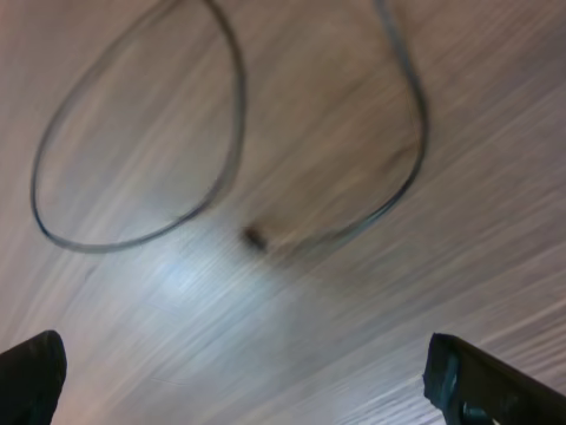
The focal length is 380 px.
**depth of the spot at pixel (290, 221)
[mm] Just the number.**
278

**how far away is the spot at pixel (452, 217) from the camera in this shot
[mm] Just the number.**
239

**Are the camera and the spot at pixel (184, 78) separated by more than 200 mm?**
Yes.

**What distance is there between the spot at pixel (222, 161) and the spot at pixel (79, 37)? [mm] Just the number.**
181

**Identify the one closer to the camera: the spot at pixel (222, 161) or the spot at pixel (466, 118).**
spot at pixel (466, 118)

**How much distance separates the camera from the spot at pixel (79, 37)? [mm] Just the number.**
324

**How far away from the viewer does the spot at pixel (205, 341) sit? [mm] Just the number.**
324

**What is the direct line distance between the spot at pixel (452, 217) and the spot at pixel (466, 118)? [mm] Just the number.**
58

